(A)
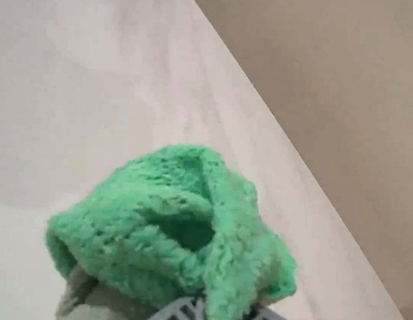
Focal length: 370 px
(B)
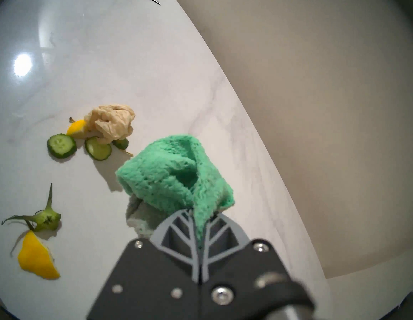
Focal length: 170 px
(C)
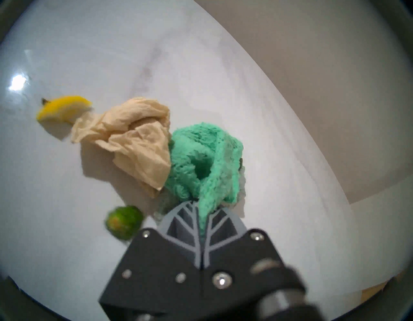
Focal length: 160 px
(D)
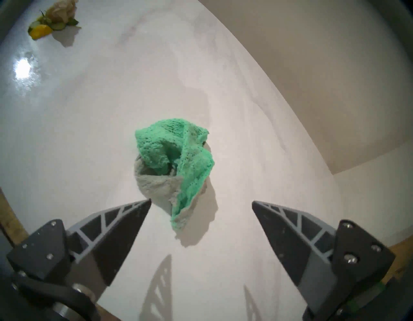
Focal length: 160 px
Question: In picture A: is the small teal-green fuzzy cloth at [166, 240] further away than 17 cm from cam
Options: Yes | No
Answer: No

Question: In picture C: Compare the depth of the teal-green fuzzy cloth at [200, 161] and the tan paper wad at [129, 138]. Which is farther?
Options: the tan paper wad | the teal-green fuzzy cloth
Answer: the teal-green fuzzy cloth

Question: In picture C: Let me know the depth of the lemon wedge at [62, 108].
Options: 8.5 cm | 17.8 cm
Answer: 8.5 cm

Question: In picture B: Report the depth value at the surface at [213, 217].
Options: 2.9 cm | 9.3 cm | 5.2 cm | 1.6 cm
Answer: 9.3 cm

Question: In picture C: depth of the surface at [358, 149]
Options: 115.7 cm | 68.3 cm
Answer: 68.3 cm

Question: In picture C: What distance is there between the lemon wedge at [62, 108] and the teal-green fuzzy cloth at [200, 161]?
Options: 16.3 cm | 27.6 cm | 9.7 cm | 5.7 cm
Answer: 9.7 cm

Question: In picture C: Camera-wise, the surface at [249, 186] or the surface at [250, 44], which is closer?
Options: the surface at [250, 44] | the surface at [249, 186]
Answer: the surface at [249, 186]

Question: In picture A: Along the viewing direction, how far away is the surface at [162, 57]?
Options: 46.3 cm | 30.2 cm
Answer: 46.3 cm

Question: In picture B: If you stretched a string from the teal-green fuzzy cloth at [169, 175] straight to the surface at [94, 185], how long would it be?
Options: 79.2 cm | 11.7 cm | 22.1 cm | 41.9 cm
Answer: 11.7 cm

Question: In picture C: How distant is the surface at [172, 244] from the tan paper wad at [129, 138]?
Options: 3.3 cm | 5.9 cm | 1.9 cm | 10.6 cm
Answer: 5.9 cm

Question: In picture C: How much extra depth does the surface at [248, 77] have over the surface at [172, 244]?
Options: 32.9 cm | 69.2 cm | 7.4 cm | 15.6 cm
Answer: 32.9 cm

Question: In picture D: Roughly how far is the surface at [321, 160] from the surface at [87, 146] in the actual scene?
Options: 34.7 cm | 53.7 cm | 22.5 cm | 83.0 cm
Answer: 83.0 cm

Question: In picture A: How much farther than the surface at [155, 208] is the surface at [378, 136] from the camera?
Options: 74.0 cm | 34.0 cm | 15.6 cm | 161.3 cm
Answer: 74.0 cm

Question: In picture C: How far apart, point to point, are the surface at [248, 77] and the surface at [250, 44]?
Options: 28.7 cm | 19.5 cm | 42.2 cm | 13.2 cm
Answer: 42.2 cm

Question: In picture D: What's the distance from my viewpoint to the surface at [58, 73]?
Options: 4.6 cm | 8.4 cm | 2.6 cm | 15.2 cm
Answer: 15.2 cm

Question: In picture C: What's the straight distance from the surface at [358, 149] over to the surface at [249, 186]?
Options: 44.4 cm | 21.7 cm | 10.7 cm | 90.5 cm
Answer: 90.5 cm

